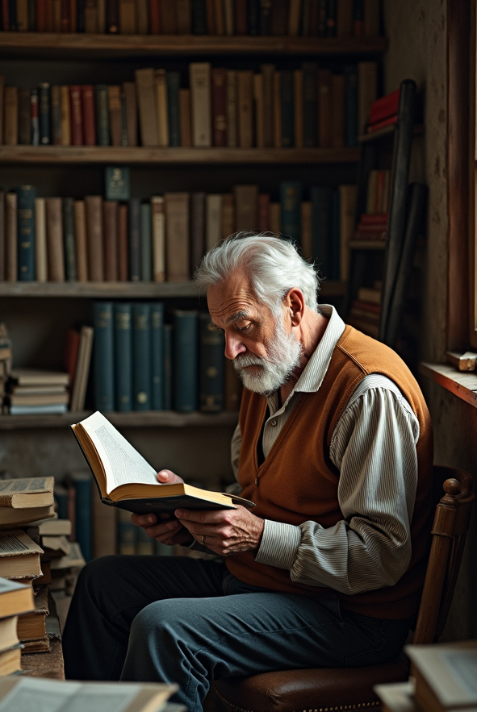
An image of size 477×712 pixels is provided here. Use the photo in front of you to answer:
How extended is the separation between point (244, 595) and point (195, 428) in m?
1.47

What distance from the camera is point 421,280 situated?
2405mm

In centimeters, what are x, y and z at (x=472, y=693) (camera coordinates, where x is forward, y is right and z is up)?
(88, 26, -38)

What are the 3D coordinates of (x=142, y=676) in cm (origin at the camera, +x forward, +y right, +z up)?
(157, -19, -63)

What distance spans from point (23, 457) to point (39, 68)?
1462 mm

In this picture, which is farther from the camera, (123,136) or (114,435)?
(123,136)

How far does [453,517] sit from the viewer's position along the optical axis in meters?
1.56

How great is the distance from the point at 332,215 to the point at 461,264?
875 mm

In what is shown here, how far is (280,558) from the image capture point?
166 centimetres

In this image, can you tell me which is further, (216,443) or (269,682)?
(216,443)

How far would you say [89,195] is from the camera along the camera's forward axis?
300 centimetres

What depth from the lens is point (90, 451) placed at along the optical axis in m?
1.65

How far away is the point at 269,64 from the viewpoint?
9.86 ft

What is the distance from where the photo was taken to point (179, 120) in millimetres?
2851

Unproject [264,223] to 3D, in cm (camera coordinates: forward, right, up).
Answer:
(291, 9, 48)

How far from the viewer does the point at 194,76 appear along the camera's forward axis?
2835mm

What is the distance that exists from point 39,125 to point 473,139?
1.53 meters

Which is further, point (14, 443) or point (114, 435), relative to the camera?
point (14, 443)

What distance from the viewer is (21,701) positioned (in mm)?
993

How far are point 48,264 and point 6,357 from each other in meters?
0.36

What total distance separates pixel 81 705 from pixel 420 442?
0.94m
